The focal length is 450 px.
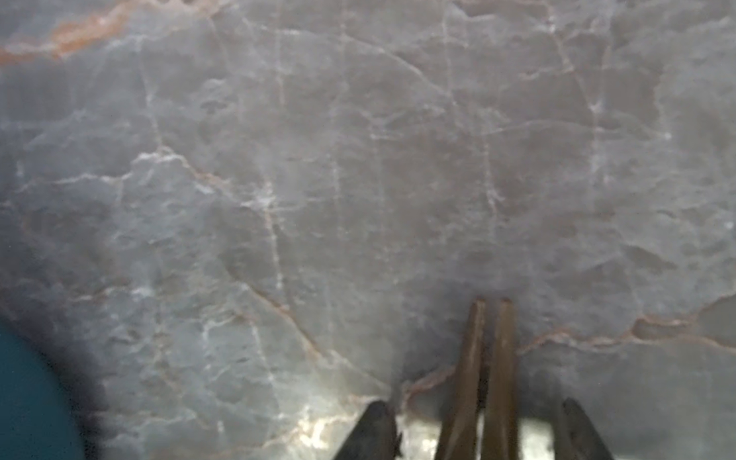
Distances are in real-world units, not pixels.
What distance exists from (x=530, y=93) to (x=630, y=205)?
29mm

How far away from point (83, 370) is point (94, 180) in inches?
1.81

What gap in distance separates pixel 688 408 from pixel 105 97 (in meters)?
0.144

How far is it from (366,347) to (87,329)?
7.2cm

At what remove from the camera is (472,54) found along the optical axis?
85 mm

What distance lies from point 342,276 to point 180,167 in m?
0.044

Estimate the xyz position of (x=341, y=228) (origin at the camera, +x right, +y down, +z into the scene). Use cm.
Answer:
(-0.5, -0.1, 10.3)

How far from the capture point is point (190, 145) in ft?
0.366

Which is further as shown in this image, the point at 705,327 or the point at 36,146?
the point at 36,146

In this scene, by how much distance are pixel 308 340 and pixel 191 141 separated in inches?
1.97

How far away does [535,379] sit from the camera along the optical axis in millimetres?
95

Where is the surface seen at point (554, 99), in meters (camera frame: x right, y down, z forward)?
(0.037, -0.024, 0.081)

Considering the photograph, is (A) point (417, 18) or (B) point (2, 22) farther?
(B) point (2, 22)

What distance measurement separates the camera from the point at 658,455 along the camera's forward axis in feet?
0.291

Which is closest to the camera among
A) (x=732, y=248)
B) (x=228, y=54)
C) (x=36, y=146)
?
(x=732, y=248)

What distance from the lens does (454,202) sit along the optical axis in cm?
9.3

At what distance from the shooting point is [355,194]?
0.328 ft

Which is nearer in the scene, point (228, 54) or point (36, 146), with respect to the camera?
point (228, 54)

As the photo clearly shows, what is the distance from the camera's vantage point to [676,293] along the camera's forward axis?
8.1 centimetres

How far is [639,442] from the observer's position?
0.089m

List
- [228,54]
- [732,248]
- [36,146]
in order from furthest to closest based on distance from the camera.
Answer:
1. [36,146]
2. [228,54]
3. [732,248]

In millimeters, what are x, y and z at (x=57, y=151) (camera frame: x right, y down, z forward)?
(-71, -18, 124)

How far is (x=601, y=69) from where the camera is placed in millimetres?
77
